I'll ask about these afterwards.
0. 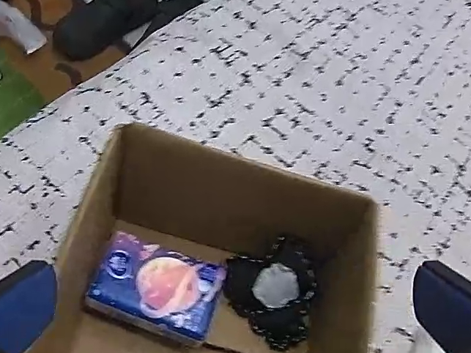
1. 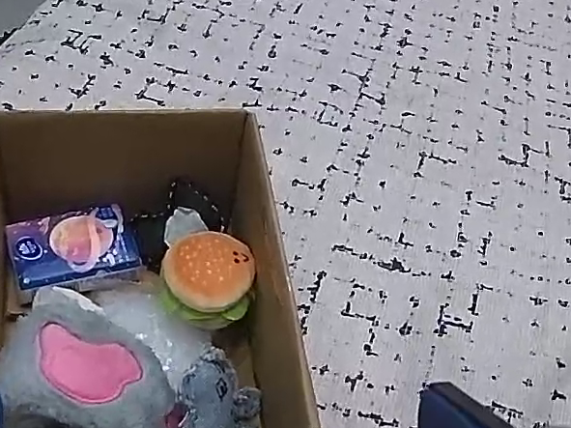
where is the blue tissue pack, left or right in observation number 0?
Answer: Left.
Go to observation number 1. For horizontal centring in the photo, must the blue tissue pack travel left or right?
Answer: Right.
